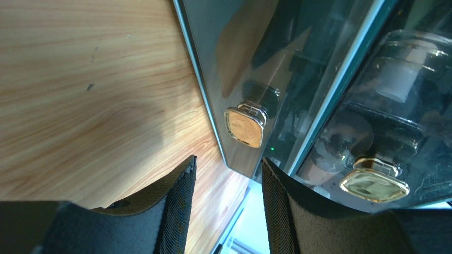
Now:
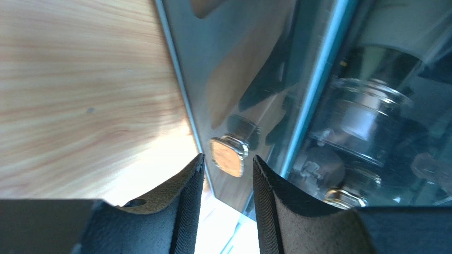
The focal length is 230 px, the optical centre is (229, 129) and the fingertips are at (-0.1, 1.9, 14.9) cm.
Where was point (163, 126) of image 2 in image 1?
[172, 99]
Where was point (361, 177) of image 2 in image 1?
[396, 144]
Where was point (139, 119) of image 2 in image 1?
[146, 92]
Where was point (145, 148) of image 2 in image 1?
[156, 124]
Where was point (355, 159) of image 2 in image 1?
[392, 126]
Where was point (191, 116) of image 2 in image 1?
[202, 85]
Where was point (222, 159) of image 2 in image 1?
[239, 130]
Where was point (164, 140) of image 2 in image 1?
[174, 114]
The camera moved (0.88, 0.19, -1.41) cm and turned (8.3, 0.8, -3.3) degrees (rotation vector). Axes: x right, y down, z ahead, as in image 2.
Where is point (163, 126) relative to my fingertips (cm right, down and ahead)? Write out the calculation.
In image 1: (172, 99)
Lens distortion: small
With the camera's turn undone = (172, 99) rotated by (-8.3, -0.8, 3.3) degrees = (170, 129)
Parallax in x = 170 - 163 = 7 px, too small to triangulate
Depth by eye ~ 15.6 cm
Right of the camera = (x - centre x) * depth / focal length = (163 - 229) * 15.6 / 230 = -4.5 cm
Down from the camera = (y - centre y) * depth / focal length = (126 - 129) * 15.6 / 230 = -0.2 cm
Offset = (right, down, depth) - fingertips = (-4.5, -0.2, 15.6) - (-0.1, 1.9, 14.9) = (-4.4, -2.1, 0.7) cm
Between the fingers? no
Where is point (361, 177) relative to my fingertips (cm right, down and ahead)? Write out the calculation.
In image 1: (396, 144)
Lens distortion: small
With the camera's turn undone = (396, 144) rotated by (-8.3, -0.8, 3.3) degrees = (393, 187)
Parallax in x = 393 - 361 = 32 px
Pixels from centre = 393 - 229 = 164 px
Depth = (focal length * move right - pixels from centre * move ahead) / parallax = (230 * 0.88 - 164 * (-1.41)) / 32 = (202.4 - (-231.24)) / 32 = 433.64 / 32 = 13.6 cm
Right of the camera = (x - centre x) * depth / focal length = (361 - 229) * 13.6 / 230 = 7.8 cm
Down from the camera = (y - centre y) * depth / focal length = (177 - 129) * 13.6 / 230 = 2.8 cm
Offset = (right, down, depth) - fingertips = (7.8, 2.8, 13.6) - (-0.1, 1.9, 14.9) = (7.9, 0.9, -1.3) cm
Between the fingers? no
